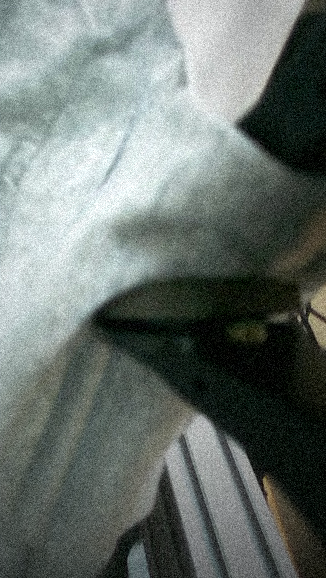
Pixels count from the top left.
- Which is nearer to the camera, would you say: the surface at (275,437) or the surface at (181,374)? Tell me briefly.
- The surface at (275,437).
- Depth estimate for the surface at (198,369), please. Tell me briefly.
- Somewhere near 8.9 cm.
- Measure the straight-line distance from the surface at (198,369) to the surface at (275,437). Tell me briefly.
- Around 2.2 cm, point to point.
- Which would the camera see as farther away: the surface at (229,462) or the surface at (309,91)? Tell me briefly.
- the surface at (229,462)
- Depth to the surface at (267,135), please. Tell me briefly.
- Maybe 7.6 cm.
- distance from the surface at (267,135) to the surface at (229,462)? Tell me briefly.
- Roughly 23.1 cm in a straight line.
